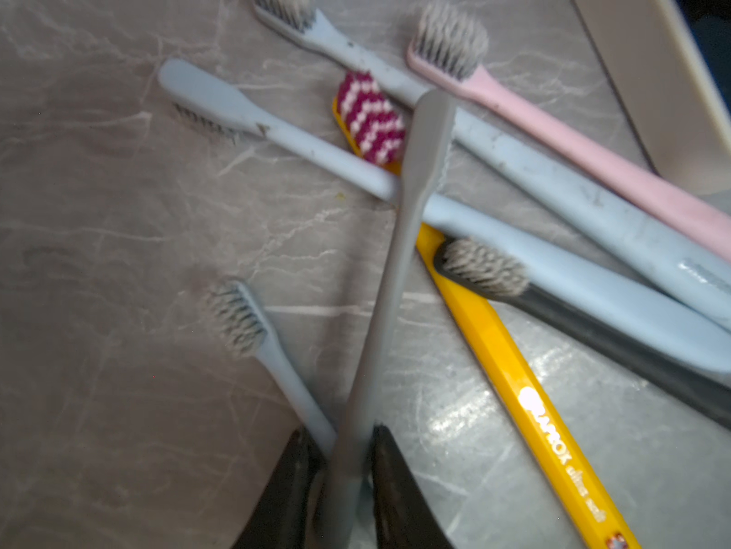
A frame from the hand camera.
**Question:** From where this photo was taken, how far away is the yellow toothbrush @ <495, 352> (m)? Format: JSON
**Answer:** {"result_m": 0.093}

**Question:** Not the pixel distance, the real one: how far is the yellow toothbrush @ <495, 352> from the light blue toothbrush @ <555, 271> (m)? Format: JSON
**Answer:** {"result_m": 0.027}

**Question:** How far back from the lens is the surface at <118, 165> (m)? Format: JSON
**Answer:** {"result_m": 0.090}

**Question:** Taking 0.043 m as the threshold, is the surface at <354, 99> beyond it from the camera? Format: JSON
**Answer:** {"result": true}

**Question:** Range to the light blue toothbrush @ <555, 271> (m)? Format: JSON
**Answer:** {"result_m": 0.092}

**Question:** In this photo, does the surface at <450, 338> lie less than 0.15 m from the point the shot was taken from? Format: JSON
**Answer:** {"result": true}

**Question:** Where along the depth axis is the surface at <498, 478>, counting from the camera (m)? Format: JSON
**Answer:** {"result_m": 0.103}

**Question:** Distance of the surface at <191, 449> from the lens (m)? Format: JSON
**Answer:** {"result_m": 0.095}

